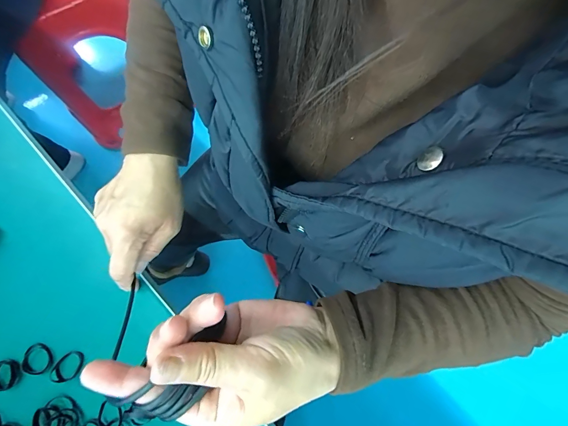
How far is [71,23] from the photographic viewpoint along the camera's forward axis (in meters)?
0.776

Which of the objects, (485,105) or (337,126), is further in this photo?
(337,126)

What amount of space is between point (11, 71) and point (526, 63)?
1020 millimetres

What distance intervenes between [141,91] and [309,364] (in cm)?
27.2

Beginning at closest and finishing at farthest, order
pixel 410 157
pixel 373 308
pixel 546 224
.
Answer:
pixel 546 224 → pixel 410 157 → pixel 373 308

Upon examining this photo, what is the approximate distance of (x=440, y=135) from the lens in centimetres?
12.7

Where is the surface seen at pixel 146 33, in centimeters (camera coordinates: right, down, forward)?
(-13.2, -17.3, 31.3)

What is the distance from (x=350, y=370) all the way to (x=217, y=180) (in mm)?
319

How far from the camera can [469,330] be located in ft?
0.768

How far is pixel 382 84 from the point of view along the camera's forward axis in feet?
0.509

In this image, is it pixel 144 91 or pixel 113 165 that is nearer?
pixel 144 91

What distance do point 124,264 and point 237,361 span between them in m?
0.170

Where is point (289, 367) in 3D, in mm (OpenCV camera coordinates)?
(3, 85, 177)

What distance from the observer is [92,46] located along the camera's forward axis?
1.162 meters

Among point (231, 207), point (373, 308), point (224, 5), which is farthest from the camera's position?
point (231, 207)

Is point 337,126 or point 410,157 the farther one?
point 337,126

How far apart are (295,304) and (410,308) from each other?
86mm

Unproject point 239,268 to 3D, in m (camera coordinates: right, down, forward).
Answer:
(-0.140, 0.179, 1.027)

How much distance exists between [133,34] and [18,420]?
38.2 centimetres

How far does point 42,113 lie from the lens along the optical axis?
92.9 centimetres

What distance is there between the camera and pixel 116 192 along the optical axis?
11.52 inches

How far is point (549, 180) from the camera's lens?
0.082 metres

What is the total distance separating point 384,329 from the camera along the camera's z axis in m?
0.216
